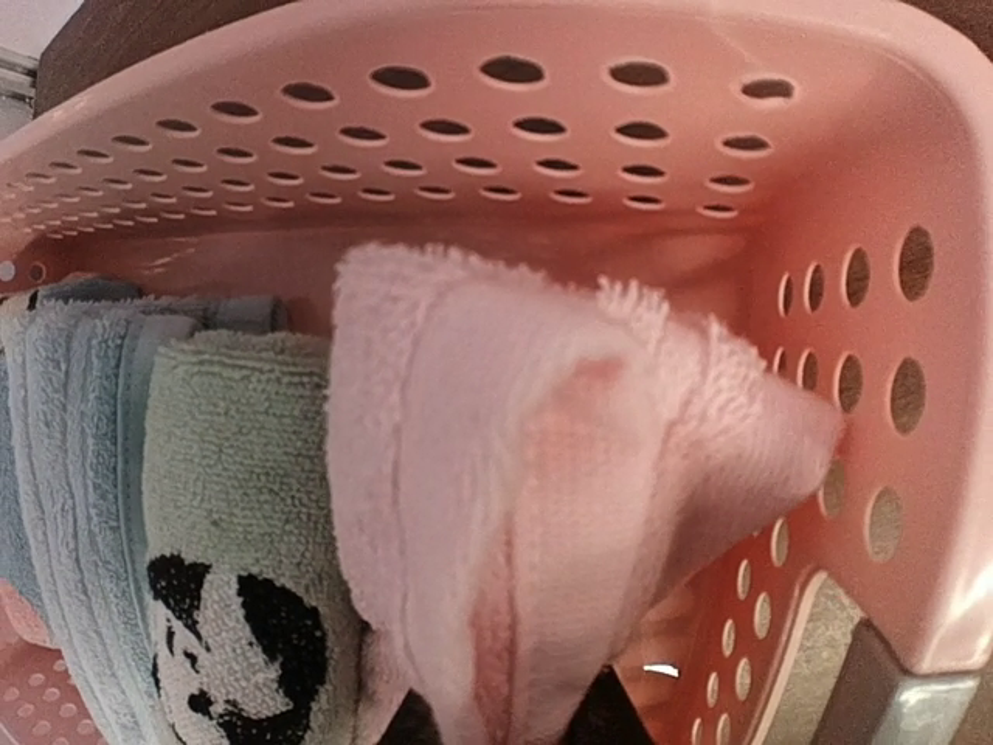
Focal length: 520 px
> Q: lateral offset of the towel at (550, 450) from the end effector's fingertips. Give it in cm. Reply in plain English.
Approximately 0.3 centimetres to the right.
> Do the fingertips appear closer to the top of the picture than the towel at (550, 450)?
No.
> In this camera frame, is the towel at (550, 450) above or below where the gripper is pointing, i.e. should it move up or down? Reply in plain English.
The answer is up.
